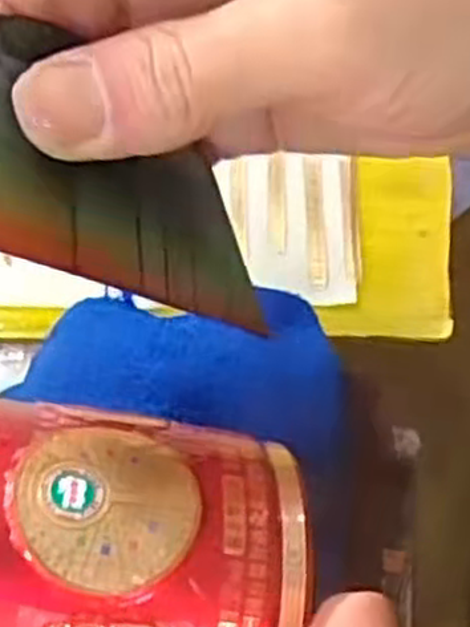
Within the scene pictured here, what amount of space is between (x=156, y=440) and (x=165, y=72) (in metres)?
0.079

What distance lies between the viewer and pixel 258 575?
0.195 m

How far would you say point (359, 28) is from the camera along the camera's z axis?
0.168m

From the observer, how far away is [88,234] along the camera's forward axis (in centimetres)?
18.7

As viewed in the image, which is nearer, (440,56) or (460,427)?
(440,56)

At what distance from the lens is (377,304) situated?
0.321m

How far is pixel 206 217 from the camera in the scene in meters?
0.222

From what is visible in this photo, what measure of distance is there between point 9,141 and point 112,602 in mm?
90

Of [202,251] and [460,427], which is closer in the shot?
[202,251]

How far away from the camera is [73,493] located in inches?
7.56

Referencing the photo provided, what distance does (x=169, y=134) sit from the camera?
0.610ft

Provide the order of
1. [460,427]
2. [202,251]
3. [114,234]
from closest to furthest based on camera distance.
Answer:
[114,234] → [202,251] → [460,427]

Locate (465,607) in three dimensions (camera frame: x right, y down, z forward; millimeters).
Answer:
(96, 123, 380)

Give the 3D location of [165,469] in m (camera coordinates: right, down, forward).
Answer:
(-0.015, 0.034, 0.203)

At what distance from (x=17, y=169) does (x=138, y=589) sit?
8.5 centimetres

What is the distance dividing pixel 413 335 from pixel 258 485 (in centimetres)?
12.8

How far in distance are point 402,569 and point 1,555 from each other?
0.493 ft

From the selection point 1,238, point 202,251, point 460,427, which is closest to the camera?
point 1,238

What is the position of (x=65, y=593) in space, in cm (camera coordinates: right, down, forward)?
(-3.4, 5.6, 18.3)

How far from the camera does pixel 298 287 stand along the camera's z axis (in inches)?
12.86

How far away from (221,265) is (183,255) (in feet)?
0.039

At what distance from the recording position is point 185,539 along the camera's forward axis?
19.3 centimetres

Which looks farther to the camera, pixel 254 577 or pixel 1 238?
pixel 254 577
